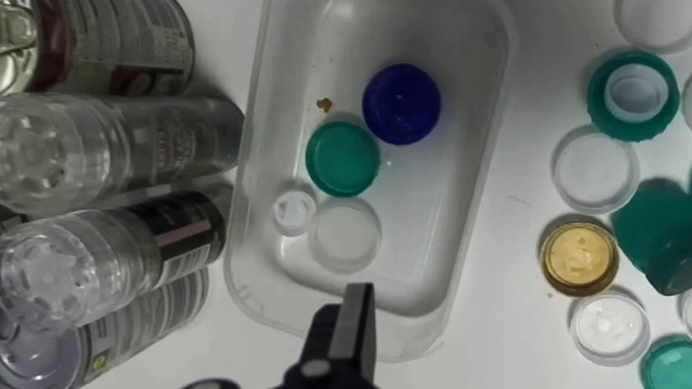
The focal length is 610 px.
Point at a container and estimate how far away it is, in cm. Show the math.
Pixel: (363, 13)
Opposite edges: (252, 126), (483, 179)
Size in pixels = sqrt((483 - 252)^2 + (179 - 126)^2) = 237 px
Physical size ≈ 13.3 cm
Depth = focal length * physical size / size in pixels = 610 * 13.3 / 237 = 34.2 cm
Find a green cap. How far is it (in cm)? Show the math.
Pixel: (343, 153)
Opposite edges: (306, 159), (380, 159)
Size in pixels = 380 - 306 = 74 px
Physical size ≈ 4.0 cm
Depth = focal length * physical size / size in pixels = 610 * 4.0 / 74 = 33.0 cm
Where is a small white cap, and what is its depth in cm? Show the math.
Pixel: (611, 333)
Opposite edges: (575, 341), (647, 318)
Size in pixels = sqrt((647 - 575)^2 + (341 - 318)^2) = 76 px
Physical size ≈ 3.9 cm
Depth = focal length * physical size / size in pixels = 610 * 3.9 / 76 = 31.3 cm
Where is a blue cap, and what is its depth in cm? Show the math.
Pixel: (402, 93)
Opposite edges: (401, 63), (401, 145)
Size in pixels = 145 - 63 = 82 px
Physical size ≈ 4.1 cm
Depth = focal length * physical size / size in pixels = 610 * 4.1 / 82 = 30.5 cm
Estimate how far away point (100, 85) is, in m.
0.281
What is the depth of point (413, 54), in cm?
31.2
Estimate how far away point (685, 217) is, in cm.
27.9
